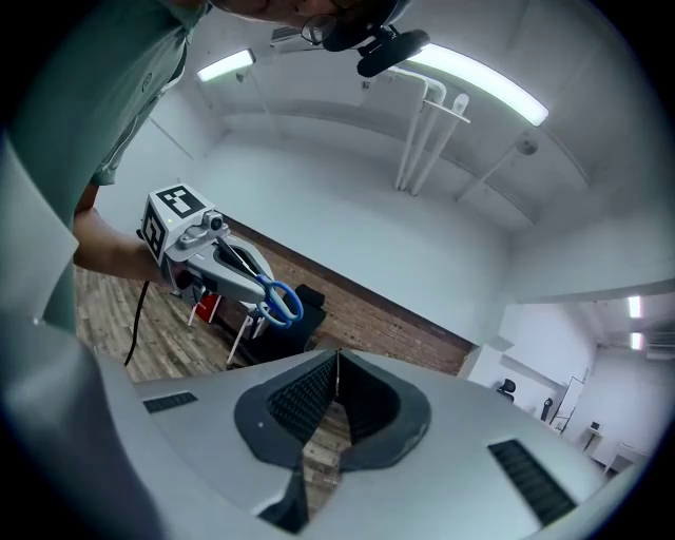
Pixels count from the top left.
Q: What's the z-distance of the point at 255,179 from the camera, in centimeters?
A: 201.0 centimeters
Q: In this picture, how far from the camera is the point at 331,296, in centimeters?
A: 179.7 centimeters
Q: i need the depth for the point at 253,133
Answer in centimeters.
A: 221.7 centimeters
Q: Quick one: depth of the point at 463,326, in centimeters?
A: 149.5 centimeters
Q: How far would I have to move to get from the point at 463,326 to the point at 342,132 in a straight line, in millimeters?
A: 2824 millimeters
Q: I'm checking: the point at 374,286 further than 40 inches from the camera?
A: Yes
